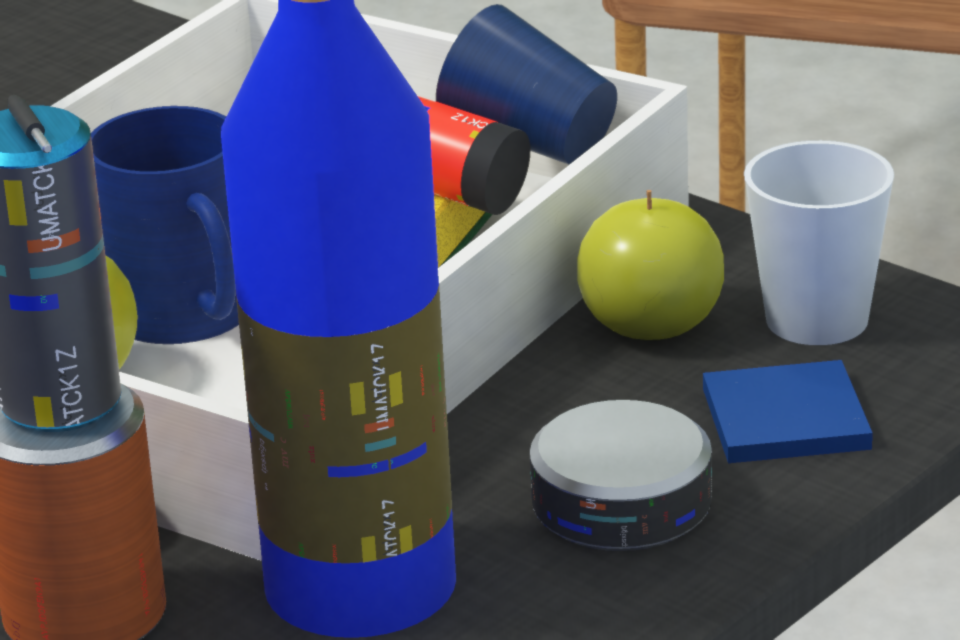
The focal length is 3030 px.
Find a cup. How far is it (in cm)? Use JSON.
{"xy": [818, 236], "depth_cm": 151.7}
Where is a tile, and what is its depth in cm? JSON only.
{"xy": [786, 411], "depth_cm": 148.5}
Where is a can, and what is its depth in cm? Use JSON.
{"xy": [621, 475], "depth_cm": 139.5}
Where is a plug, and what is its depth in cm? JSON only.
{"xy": [28, 122], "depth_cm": 124.7}
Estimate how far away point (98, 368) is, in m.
1.297
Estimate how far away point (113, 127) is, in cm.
159.1
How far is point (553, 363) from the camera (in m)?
1.554
